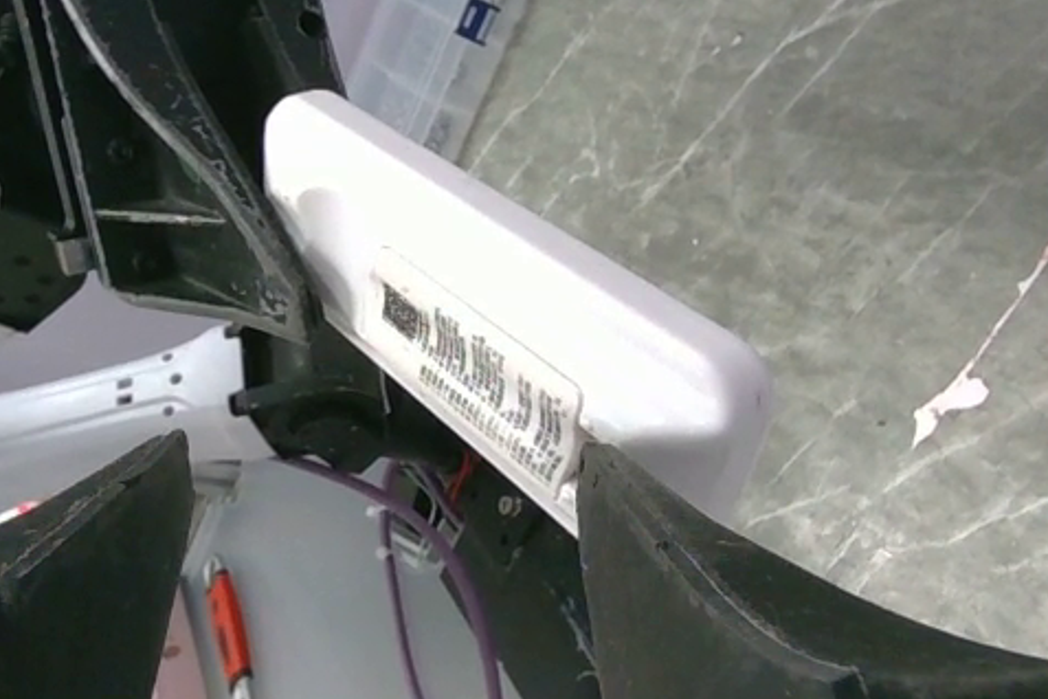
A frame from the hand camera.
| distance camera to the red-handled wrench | 74.7 cm |
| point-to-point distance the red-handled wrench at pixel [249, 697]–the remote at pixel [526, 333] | 66.8 cm |
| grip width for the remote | 4.4 cm |
